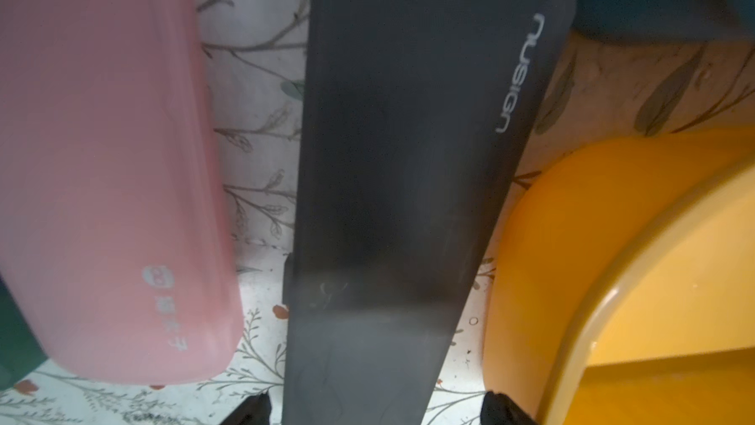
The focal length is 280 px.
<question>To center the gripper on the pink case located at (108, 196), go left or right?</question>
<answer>left</answer>
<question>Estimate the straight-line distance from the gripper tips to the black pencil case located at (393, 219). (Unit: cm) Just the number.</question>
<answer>6.0</answer>
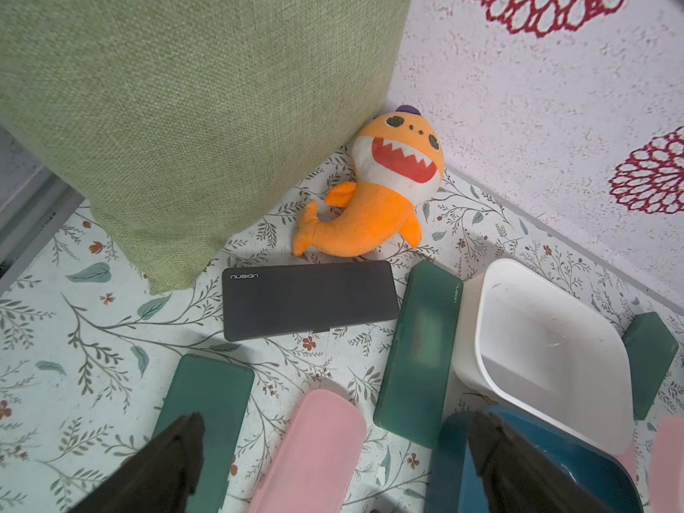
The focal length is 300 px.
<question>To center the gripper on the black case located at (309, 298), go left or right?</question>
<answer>left</answer>
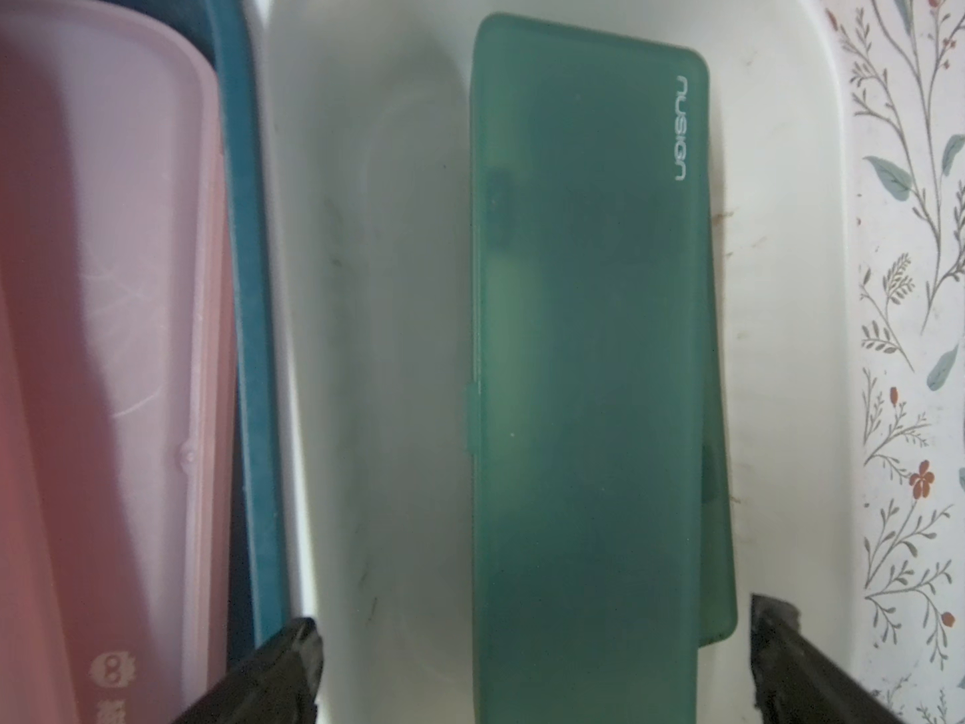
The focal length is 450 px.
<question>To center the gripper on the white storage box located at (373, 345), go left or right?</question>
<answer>left</answer>
